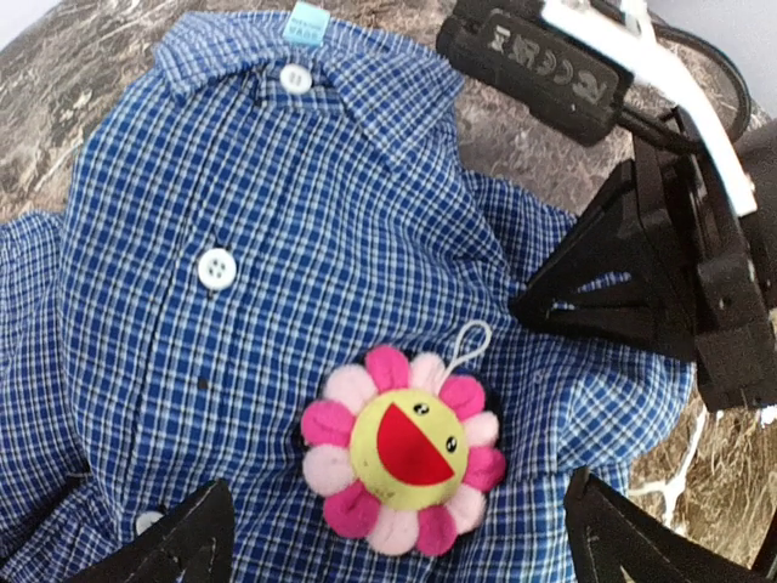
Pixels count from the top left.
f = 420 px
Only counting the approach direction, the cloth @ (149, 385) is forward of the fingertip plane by 32 mm.
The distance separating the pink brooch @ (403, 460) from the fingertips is 28 mm.
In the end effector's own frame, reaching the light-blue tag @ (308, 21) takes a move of 35 mm to the left, 131 mm up and 124 mm forward.
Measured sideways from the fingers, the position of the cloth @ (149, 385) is 78 mm to the left.
